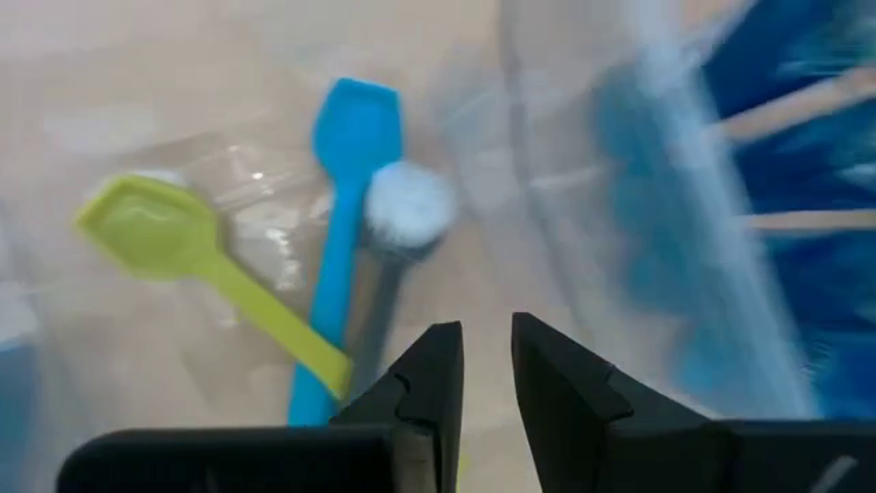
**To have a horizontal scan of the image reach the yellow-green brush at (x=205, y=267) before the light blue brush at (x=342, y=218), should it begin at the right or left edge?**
Left.

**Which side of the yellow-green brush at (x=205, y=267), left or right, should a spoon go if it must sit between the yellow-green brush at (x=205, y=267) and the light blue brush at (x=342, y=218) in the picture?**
Right.

